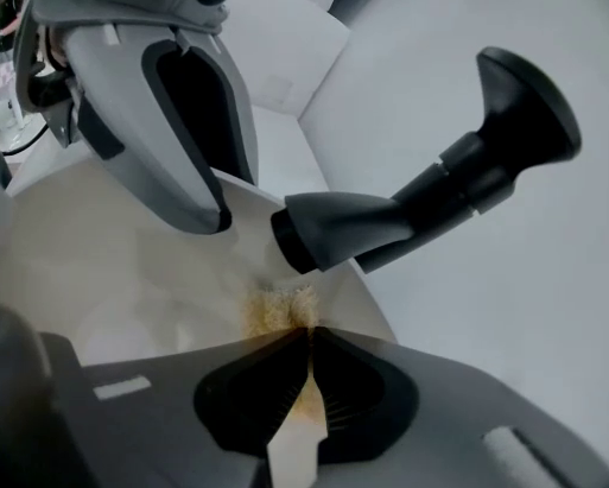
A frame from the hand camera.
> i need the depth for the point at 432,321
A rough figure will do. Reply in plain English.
Estimated at 17 cm.
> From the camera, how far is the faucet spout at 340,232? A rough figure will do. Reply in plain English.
Approximately 5 cm.
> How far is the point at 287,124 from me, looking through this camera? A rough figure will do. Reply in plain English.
Estimated at 32 cm.
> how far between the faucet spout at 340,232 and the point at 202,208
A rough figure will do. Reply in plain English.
I get 5 cm.
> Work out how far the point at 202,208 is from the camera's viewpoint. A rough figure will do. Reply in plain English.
Depth: 6 cm.
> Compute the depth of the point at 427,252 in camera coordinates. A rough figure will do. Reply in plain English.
Around 18 cm.
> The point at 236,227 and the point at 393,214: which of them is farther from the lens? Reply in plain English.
The point at 236,227 is the farther one.
